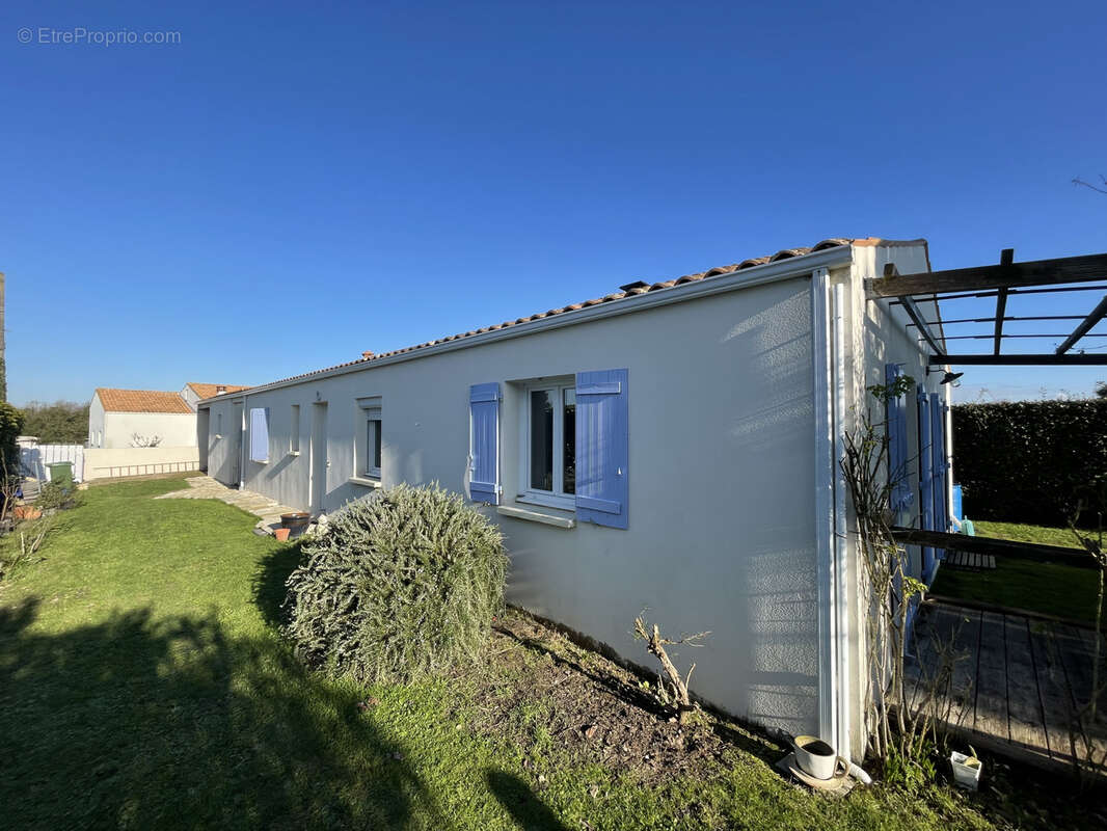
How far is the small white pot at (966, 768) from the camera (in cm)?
277.5
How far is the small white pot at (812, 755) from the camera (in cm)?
279.3
